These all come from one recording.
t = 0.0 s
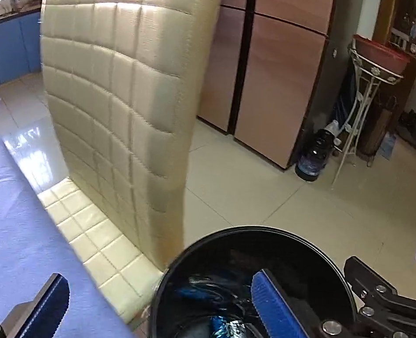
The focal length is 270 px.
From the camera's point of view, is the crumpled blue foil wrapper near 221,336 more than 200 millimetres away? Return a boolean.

True

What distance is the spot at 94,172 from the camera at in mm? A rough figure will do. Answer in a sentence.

I'd say 509 millimetres.

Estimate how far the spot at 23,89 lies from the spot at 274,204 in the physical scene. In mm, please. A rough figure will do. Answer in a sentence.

They're about 2571 millimetres apart.

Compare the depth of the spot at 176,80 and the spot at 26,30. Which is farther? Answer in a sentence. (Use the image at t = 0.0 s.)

The spot at 26,30 is the more distant one.

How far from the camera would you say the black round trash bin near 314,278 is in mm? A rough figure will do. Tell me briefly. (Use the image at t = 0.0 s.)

Maybe 299 millimetres.

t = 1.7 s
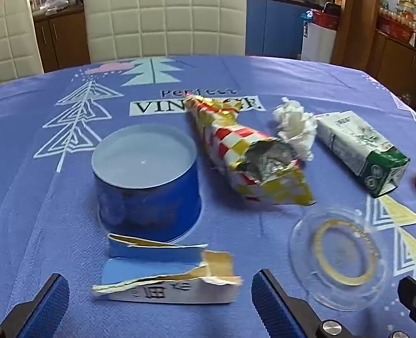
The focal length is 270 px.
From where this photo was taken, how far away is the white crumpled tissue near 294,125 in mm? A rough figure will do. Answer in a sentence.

It's 267 millimetres away.

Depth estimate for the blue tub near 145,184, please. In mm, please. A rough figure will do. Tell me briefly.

156 millimetres or so.

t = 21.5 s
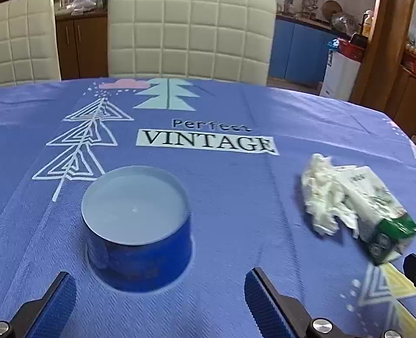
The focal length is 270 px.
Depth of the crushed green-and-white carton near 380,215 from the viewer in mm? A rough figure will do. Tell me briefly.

Maybe 216 millimetres.

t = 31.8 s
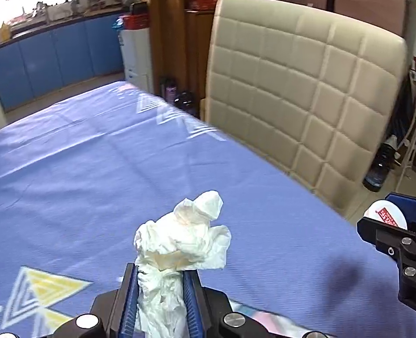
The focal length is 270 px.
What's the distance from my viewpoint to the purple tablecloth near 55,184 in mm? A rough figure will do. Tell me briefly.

Depth: 302 millimetres.

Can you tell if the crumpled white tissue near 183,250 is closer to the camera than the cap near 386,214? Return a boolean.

True

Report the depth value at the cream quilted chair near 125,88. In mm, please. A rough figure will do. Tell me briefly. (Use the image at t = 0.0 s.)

Looks like 319 millimetres.

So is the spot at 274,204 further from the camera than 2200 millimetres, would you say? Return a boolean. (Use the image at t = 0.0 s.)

False

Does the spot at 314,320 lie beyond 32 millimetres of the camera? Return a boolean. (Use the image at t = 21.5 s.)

True

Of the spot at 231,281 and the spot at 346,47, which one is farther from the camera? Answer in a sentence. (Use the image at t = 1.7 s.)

The farther one is the spot at 346,47.

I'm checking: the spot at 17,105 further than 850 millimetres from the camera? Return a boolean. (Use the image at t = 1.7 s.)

False

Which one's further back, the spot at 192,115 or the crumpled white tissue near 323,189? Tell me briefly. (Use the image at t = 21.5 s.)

the spot at 192,115

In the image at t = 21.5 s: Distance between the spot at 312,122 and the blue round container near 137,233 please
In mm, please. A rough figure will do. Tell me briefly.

Looks like 360 millimetres.

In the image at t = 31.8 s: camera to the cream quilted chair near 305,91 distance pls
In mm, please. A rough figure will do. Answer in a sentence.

I'd say 457 millimetres.

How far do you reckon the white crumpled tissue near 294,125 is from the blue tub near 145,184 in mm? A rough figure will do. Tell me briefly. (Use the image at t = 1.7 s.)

About 177 millimetres.

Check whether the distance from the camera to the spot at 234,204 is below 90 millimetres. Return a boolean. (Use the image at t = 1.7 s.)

False

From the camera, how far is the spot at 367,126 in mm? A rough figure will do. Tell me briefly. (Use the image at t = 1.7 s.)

Somewhere near 272 millimetres.

